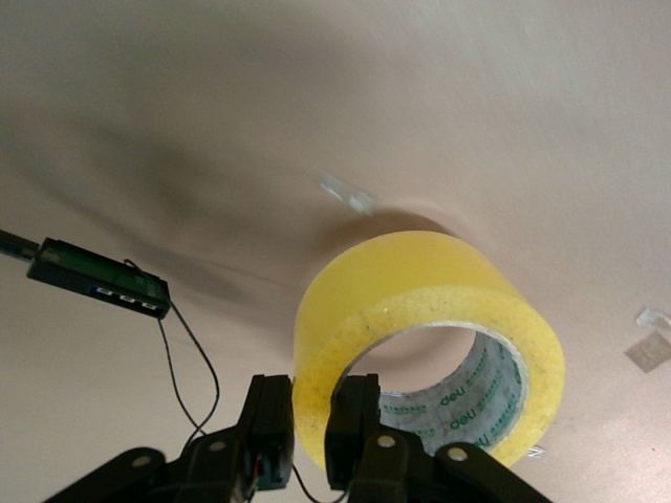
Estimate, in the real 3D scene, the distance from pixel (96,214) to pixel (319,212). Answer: 4.4 in
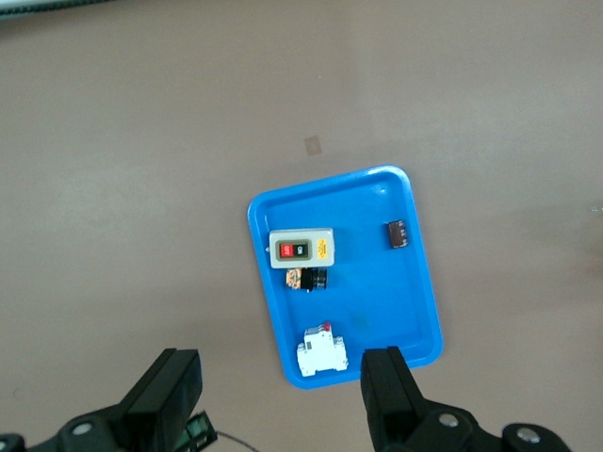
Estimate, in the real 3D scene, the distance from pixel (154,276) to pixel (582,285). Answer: 28.3 in
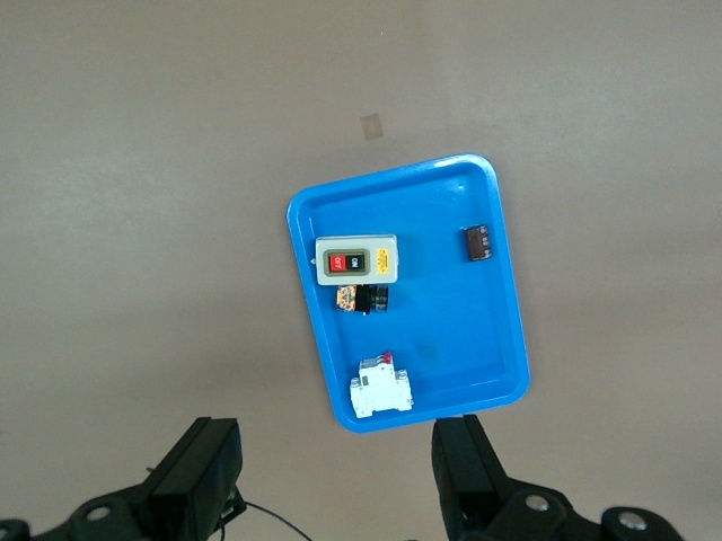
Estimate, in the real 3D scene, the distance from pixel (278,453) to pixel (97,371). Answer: 11.0 in
